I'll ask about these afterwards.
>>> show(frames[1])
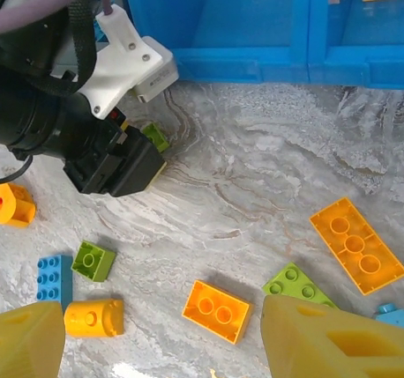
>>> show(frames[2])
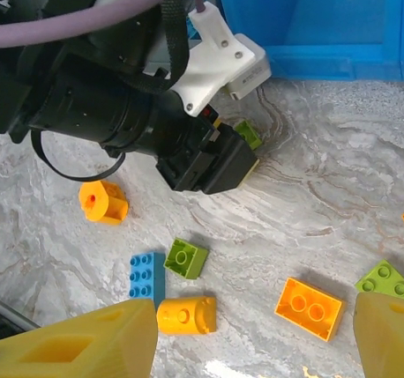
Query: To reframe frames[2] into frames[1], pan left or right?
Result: right
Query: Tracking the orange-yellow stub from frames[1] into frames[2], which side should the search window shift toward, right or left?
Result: right
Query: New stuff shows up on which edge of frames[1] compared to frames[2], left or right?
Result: right
